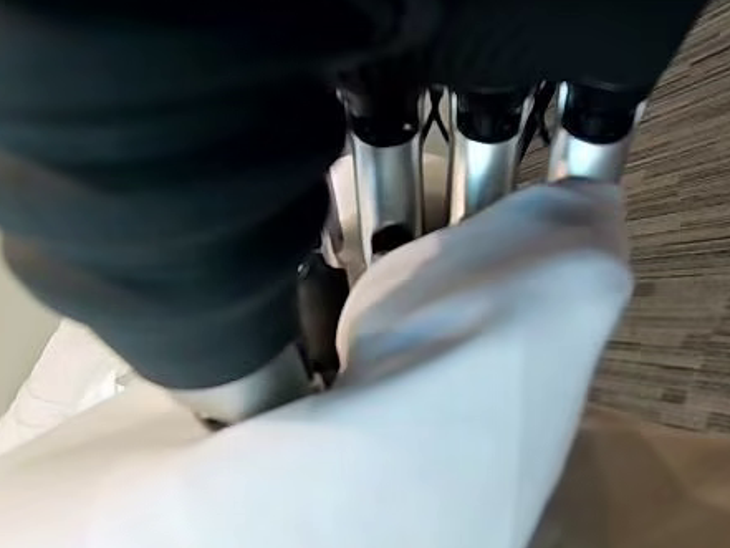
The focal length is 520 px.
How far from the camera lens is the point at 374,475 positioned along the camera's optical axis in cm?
7.2

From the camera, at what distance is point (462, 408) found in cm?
7.7

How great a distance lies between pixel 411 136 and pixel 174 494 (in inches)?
3.72

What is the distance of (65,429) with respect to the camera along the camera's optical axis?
9.5cm

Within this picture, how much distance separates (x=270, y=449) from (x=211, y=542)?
0.55 inches

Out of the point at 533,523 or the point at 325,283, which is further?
the point at 325,283

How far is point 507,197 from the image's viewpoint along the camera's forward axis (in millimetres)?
109

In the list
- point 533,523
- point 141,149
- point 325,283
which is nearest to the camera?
point 141,149

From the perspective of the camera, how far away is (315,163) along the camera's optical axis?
0.067m

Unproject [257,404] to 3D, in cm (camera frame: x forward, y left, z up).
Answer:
(8.2, 1.7, -2.1)

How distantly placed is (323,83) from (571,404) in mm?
62

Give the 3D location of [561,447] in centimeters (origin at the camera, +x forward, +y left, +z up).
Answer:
(8.4, -3.3, -2.9)

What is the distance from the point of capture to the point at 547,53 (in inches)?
3.06

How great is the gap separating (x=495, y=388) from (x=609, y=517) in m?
0.080

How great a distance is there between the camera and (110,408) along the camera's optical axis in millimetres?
95

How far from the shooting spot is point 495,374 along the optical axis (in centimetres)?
7.9

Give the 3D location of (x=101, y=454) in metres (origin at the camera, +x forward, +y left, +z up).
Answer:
(0.084, 0.041, -0.029)

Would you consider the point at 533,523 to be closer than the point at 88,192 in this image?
No

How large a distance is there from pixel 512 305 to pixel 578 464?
3.42 inches

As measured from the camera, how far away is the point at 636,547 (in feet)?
0.391

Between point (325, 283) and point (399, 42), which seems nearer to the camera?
point (399, 42)

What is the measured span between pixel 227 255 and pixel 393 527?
44mm

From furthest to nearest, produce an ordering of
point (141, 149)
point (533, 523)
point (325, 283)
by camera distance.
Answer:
point (325, 283) > point (533, 523) > point (141, 149)
